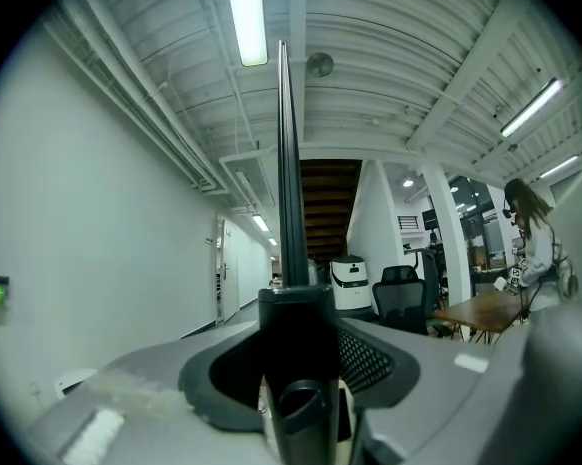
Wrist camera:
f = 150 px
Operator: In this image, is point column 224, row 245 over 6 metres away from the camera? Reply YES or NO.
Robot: NO.
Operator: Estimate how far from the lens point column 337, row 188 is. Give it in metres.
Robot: Point column 337, row 188 sits about 2.515 metres away.
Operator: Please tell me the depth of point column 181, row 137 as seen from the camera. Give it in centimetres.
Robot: Approximately 132.7 centimetres.
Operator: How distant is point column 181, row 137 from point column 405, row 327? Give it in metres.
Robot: About 2.952 metres, straight-line.
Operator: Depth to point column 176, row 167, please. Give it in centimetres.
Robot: Estimated at 177.2 centimetres.
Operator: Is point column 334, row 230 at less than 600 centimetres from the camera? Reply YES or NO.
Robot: YES.
